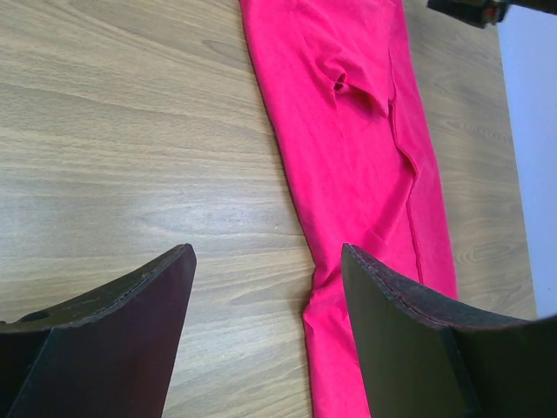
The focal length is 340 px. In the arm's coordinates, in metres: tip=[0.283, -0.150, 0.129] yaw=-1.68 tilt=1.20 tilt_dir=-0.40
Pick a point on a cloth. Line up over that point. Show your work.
Cloth: at (332, 58)
Where the gripper would land: (173, 265)
Offset right in the image ≈ 0.139 m
Offset up in the image ≈ 0.210 m
Image right, in the arm's axes = (cos(yaw), sin(yaw)) = (cos(-1.68), sin(-1.68)) = (-0.109, -0.994)
Image up, in the arm's axes = (-sin(yaw), cos(yaw)) = (0.994, -0.109)
Move = offset right · image right + offset up · image up = 0.139 · (-0.109, -0.994) + 0.210 · (0.994, -0.109) = (0.194, -0.161) m
Target = tip + move = (0.283, -0.150) + (0.194, -0.161) = (0.477, -0.311) m
Length of the move = √(0.194² + (-0.161)²) = 0.252 m
Lined up already (within 0.02 m)? 0.252 ≥ 0.02, so no
